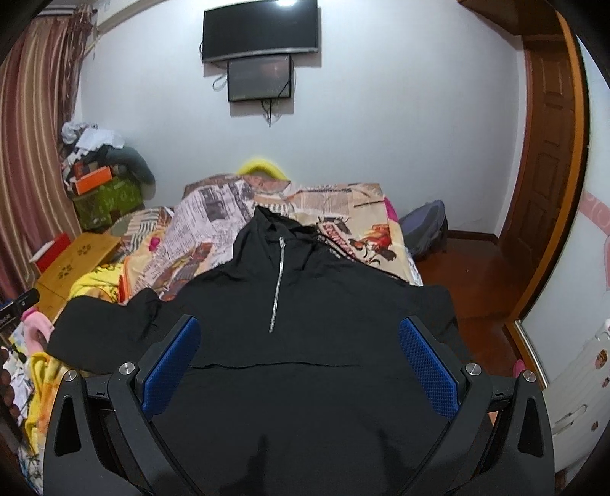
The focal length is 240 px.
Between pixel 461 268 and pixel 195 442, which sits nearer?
pixel 195 442

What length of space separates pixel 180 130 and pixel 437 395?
1785 millimetres

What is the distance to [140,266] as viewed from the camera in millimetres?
574

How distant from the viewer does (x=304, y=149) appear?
1422mm

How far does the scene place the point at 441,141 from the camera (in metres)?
1.296

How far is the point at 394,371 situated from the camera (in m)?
0.244

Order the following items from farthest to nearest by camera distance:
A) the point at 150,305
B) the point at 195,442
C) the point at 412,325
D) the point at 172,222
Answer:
the point at 172,222, the point at 150,305, the point at 195,442, the point at 412,325

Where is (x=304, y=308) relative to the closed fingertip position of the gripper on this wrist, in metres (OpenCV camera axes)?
(0.009, 0.049, 0.230)

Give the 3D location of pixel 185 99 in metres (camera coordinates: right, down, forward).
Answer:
(-0.758, -1.040, 1.202)

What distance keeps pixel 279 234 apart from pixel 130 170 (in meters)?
1.517

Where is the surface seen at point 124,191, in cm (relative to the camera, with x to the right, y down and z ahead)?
(-126.1, -44.9, 132.5)

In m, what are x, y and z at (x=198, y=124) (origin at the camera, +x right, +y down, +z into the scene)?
(-0.672, -0.866, 1.316)

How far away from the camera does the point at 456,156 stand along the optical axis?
1.338 metres

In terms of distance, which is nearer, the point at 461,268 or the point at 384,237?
the point at 384,237

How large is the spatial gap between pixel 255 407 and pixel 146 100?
6.259 feet

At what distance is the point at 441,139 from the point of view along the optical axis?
4.219 feet

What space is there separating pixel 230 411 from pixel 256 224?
16.30 inches

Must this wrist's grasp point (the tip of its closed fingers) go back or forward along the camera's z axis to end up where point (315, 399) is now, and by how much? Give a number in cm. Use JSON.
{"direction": "forward", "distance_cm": 9.0}

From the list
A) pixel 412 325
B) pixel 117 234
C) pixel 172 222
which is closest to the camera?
pixel 412 325

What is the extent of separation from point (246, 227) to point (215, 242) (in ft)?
0.402

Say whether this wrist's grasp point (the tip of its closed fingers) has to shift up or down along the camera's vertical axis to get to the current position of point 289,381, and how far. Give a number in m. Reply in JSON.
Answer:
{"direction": "down", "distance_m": 0.112}

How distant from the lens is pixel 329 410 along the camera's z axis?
0.206 metres

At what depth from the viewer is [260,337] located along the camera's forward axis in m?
0.314

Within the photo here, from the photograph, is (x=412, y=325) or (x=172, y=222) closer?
(x=412, y=325)

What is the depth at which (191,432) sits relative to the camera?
0.597ft

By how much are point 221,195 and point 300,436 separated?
0.739 m

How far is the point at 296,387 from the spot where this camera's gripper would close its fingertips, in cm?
15.7
